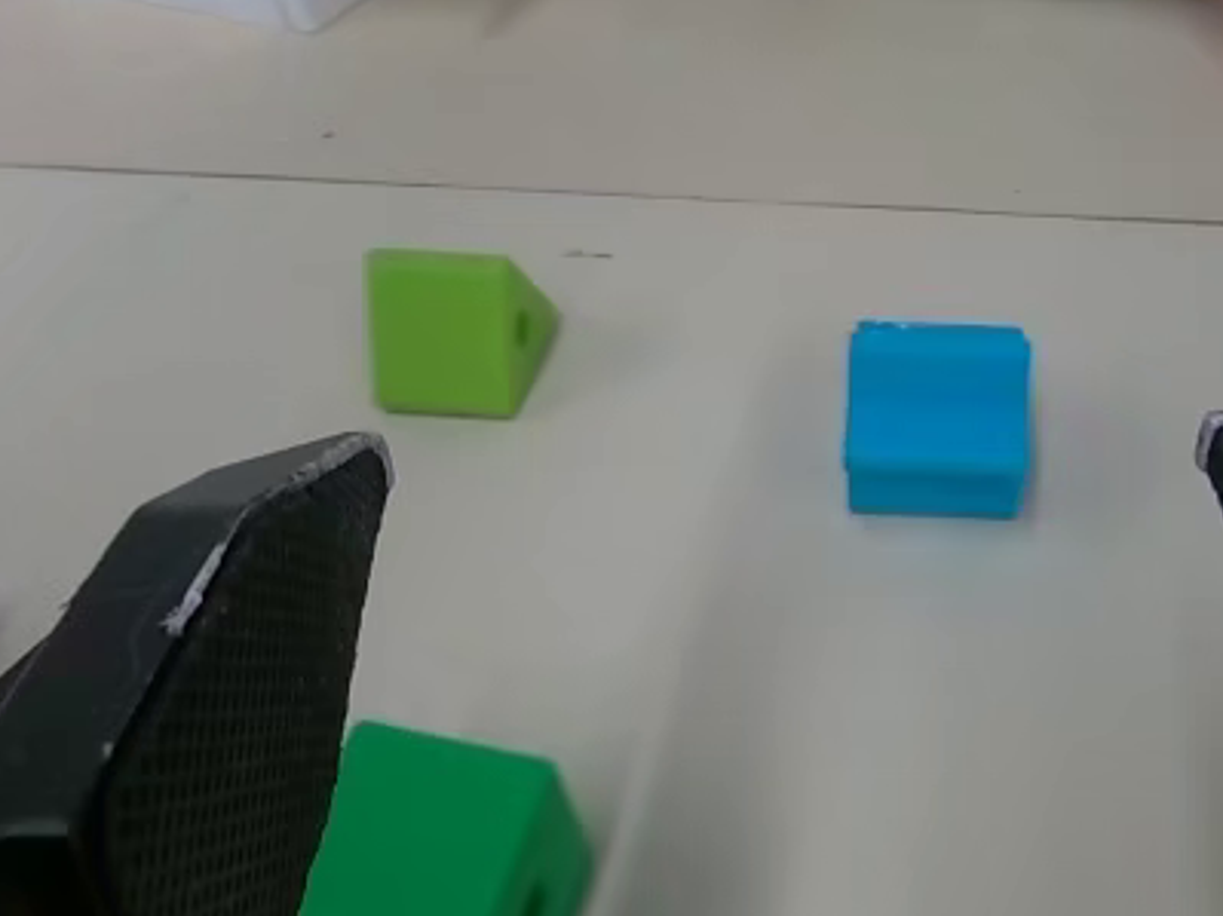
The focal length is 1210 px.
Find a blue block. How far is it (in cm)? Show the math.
Location: (942, 418)
Edges: (936, 517), (944, 324)
Apparent span = √((944 - 936)² + (517 - 324)²) = 193 px
Physical span ≈ 3.2 cm
Depth = focal length × physical span / apparent span = 1210 × 3.2 / 193 = 20.1 cm
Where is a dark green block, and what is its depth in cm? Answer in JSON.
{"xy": [442, 883], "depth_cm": 13.6}
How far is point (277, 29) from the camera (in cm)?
38.9
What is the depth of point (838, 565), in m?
0.20
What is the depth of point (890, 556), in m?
0.20
